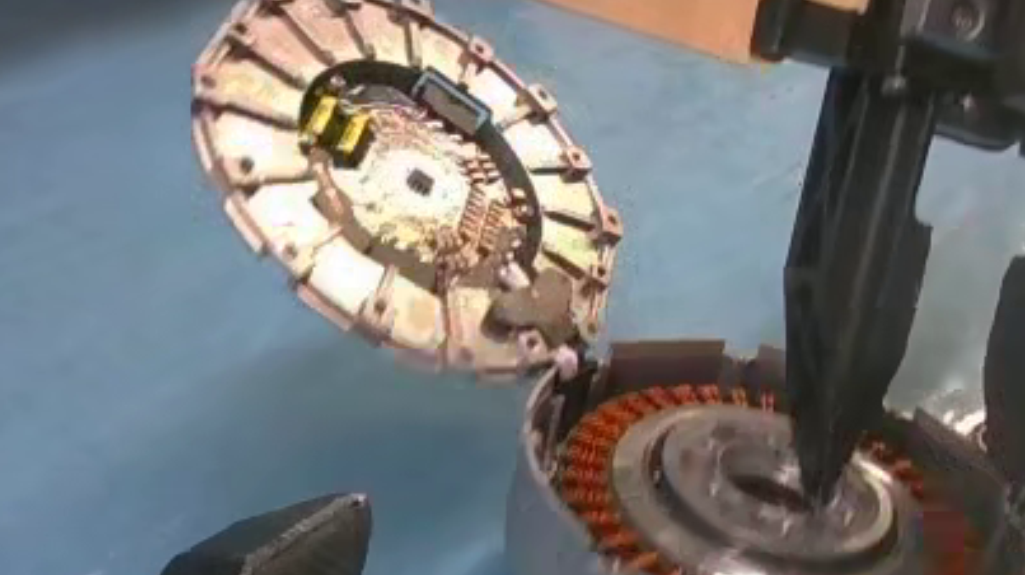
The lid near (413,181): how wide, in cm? Around 9.4 centimeters across.
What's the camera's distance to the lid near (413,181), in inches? 8.2 inches or so.
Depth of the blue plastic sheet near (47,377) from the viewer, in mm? It's roughly 249 millimeters from the lens.
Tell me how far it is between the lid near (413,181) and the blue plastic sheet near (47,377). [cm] They're about 11.5 centimeters apart.
